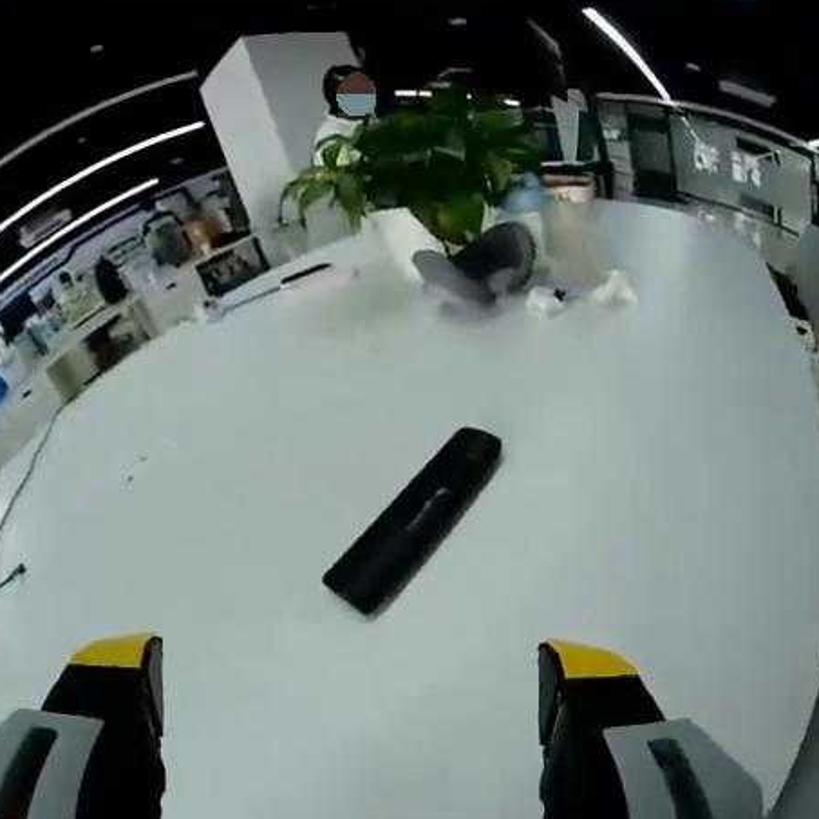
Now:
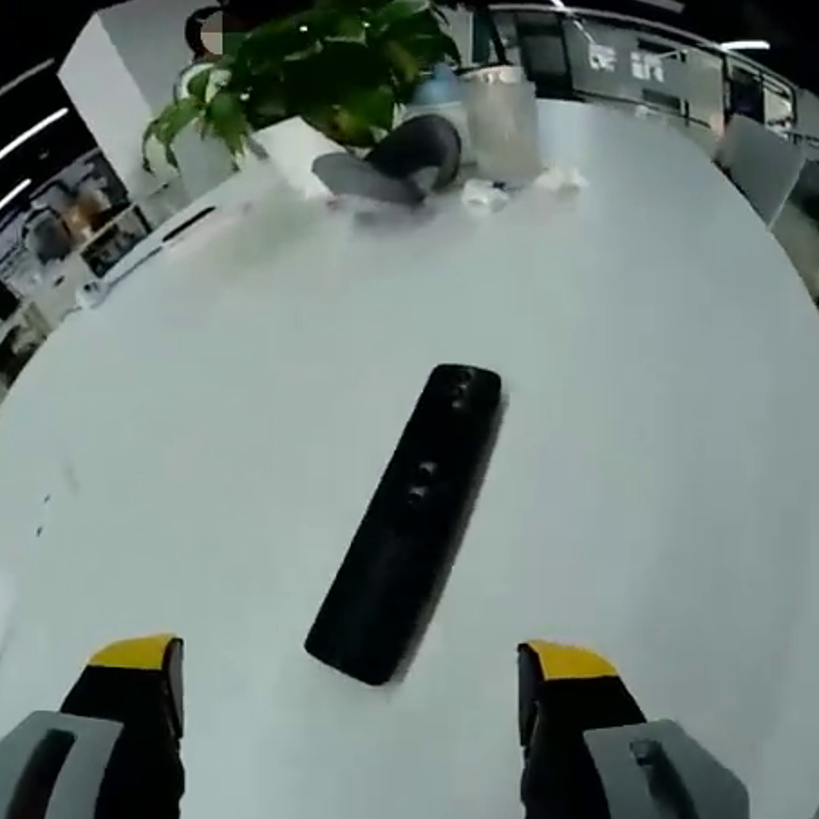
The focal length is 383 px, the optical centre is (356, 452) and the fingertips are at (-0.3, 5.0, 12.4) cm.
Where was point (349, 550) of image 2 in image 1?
[370, 528]
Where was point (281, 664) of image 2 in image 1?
[297, 593]
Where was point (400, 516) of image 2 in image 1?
[411, 515]
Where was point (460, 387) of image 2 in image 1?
[475, 445]
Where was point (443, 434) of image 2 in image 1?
[453, 472]
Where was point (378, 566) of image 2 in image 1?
[387, 542]
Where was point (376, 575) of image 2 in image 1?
[384, 547]
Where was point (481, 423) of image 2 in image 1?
[481, 470]
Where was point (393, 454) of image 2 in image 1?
[417, 478]
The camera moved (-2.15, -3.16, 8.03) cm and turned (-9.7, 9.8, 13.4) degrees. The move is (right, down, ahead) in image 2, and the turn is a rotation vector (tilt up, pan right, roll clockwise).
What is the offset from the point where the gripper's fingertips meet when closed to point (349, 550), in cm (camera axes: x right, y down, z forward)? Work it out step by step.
Same point in image 1: (370, 528)
Lens distortion: small
Corrected for the turn = (370, 528) rotated by (9.7, -9.8, -13.4) degrees = (315, 465)
Shift in y = 465 - 550 = -85 px
Pixels from centre = 465 - 452 = 13 px
Depth = (focal length * move down - pixels from centre * move ahead) / shift = (383 * (-3.16) - 13 * 8.03) / (-85) = (-1210.28 - 104.39) / (-85) = -1314.67 / (-85) = 15.5 cm
Right of the camera = (x - centre x) * depth / focal length = (349 - 356) * 15.5 / 383 = -0.3 cm
Down from the camera = (y - centre y) * depth / focal length = (550 - 452) * 15.5 / 383 = 4.0 cm
Offset = (right, down, depth) - fingertips = (-0.3, 4.0, 15.5) - (-0.3, 5.0, 12.4) = (0.0, -1.0, 3.1) cm
Between the fingers? no
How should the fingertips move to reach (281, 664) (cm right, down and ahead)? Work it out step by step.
Same point in image 1: (297, 593)
Lens distortion: too large to triangulate
Estimated depth ~ 14.6 cm
Right of the camera ~ -3.3 cm
Down from the camera ~ 9.2 cm
Offset = (right, down, depth) - fingertips = (-3.3, 9.2, 14.6) - (-0.3, 5.0, 12.4) = (-3.0, 4.2, 2.2) cm
Between the fingers? no
